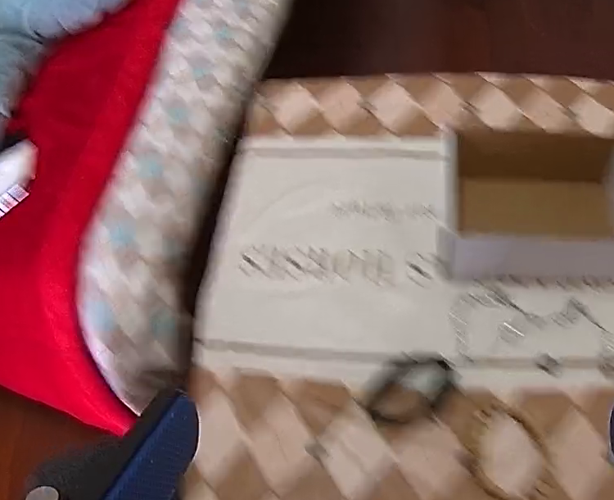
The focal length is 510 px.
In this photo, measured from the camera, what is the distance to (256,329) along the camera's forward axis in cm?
45.1

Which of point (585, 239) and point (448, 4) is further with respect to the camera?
point (448, 4)

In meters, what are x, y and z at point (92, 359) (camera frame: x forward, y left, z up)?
(0.509, 0.240, -0.117)

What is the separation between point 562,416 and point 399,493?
5.74 inches

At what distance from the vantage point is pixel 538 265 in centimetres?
40.2

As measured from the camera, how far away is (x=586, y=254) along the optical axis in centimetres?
37.8

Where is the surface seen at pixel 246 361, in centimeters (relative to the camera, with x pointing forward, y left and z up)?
(43.7, 5.5, -9.8)

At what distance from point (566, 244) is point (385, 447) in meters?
0.221

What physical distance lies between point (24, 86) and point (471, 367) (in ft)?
2.450

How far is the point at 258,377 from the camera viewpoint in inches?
16.84

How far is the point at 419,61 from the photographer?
1.281 metres

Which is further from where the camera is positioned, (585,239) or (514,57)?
(514,57)

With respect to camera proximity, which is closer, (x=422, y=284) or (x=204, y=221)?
(x=422, y=284)

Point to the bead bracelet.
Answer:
[505, 452]

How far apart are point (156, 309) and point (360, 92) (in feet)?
1.130

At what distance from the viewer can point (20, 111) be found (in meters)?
0.651

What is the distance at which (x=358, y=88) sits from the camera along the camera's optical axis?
59.5 cm

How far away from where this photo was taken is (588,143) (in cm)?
42.1
